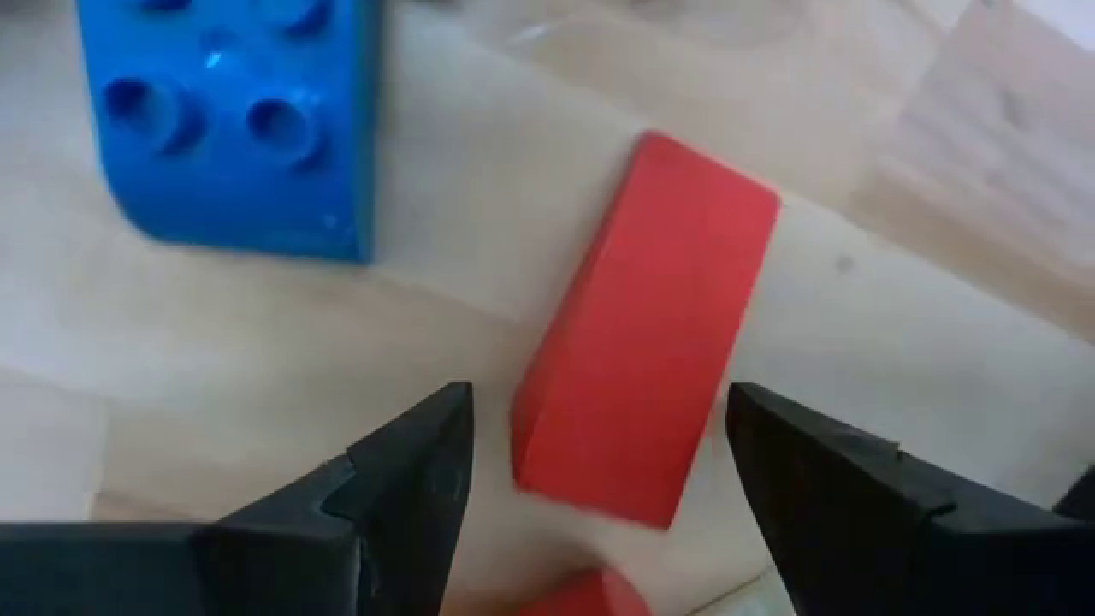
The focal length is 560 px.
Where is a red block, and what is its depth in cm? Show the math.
Position in the image: (649, 331)
Endpoints: (576, 506), (707, 158)
Size in pixels = √((707 − 576)² + (506 − 158)²) = 372 px
True size ≈ 6.4 cm
Depth = focal length × true size / size in pixels = 560 × 6.4 / 372 = 9.6 cm
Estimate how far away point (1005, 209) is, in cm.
11.1
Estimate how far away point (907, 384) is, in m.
0.13
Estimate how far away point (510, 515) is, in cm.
12.9
